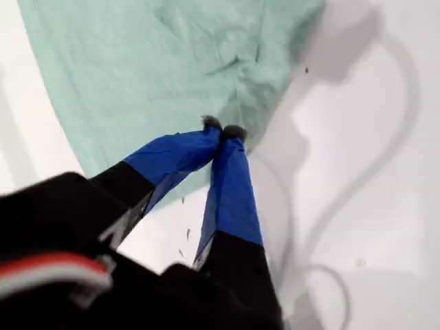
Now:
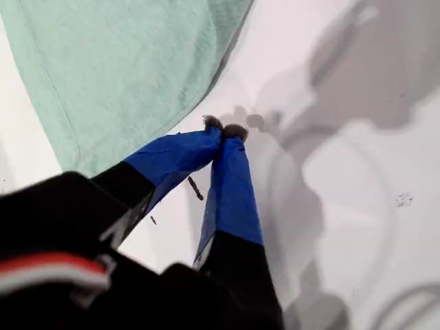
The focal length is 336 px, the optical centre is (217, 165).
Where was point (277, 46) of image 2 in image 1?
[302, 141]
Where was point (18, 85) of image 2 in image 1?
[46, 109]
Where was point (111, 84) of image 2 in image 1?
[152, 132]
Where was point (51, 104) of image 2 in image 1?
[84, 133]
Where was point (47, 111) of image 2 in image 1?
[79, 138]
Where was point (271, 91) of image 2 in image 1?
[295, 171]
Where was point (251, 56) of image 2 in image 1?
[281, 143]
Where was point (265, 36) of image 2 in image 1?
[293, 132]
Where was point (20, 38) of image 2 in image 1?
[52, 69]
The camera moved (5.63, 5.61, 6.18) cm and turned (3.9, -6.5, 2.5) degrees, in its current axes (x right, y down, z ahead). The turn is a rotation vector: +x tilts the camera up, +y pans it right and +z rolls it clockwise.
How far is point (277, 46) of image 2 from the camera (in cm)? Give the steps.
Match in image 1: (302, 141)
Lens distortion: small
Corrected for the turn = (302, 141) rotated by (-3.9, 6.5, -2.5) degrees = (343, 159)
Disparity in y = 159 - 46 = 113 px
Pixels from centre = 159 - 165 = -6 px
Depth = (focal length * move down - pixels from centre * move ahead) / disparity = (336 * 5.61 - (-6) * 6.18) / 113 = (1884.96 - (-37.08)) / 113 = 1922.04 / 113 = 17.0 cm
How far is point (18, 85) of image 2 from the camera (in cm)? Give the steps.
Match in image 1: (46, 109)
Lens distortion: small
Corrected for the turn = (46, 109) rotated by (-3.9, 6.5, -2.5) degrees = (91, 141)
Disparity in x = 91 - 18 = 73 px
Pixels from centre = 91 - 217 = -126 px
Depth = (focal length * move right - pixels from centre * move ahead) / disparity = (336 * 5.63 - (-126) * 6.18) / 73 = (1891.68 - (-778.68)) / 73 = 2670.36 / 73 = 36.6 cm
